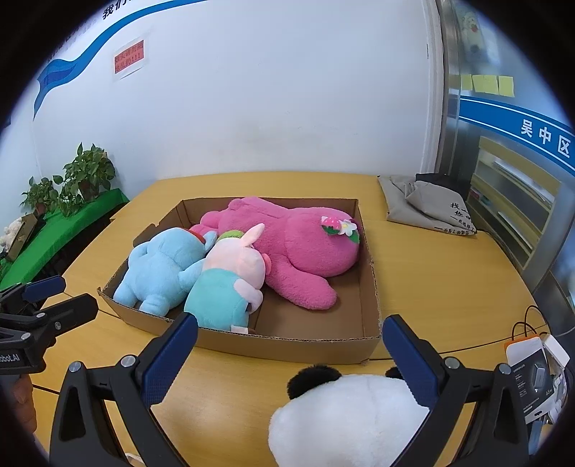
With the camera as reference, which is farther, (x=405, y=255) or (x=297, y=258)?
(x=405, y=255)

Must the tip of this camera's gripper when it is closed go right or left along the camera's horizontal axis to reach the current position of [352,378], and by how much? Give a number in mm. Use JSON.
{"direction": "right", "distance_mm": 60}

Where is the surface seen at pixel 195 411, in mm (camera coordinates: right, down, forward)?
(-126, 222, 221)

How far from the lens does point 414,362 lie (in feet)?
0.240

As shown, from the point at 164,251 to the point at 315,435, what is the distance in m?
0.350

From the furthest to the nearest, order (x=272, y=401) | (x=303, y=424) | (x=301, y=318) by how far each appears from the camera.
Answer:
(x=301, y=318) > (x=272, y=401) > (x=303, y=424)

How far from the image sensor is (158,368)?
0.066 m

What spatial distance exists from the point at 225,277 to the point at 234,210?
16.7 cm

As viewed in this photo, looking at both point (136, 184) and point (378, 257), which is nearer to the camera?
point (378, 257)

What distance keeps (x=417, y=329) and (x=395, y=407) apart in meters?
0.214

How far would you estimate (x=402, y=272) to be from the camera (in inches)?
16.42

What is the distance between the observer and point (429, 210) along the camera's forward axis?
550 millimetres

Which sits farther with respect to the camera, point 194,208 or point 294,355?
point 194,208

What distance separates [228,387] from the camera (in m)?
0.255

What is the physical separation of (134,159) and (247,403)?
4.175 feet

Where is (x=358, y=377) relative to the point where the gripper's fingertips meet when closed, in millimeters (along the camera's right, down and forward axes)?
(67, 90, 53)

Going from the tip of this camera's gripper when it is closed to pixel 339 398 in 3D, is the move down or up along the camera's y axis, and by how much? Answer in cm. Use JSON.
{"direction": "down", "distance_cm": 9.1}

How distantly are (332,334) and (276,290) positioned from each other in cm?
11.8

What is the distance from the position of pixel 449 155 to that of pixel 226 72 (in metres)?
1.013

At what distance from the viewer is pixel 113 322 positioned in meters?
0.328

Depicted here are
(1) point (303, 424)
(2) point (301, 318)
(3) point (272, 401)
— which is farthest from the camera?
(2) point (301, 318)

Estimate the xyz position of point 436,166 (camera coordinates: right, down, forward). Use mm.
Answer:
(671, -371, 798)

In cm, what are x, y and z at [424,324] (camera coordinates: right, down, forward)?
(23.2, 13.1, 31.2)

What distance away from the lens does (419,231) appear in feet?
1.744

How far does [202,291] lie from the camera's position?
10.86 inches

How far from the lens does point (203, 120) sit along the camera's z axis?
31.89 inches

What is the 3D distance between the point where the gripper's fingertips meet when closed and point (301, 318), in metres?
0.229
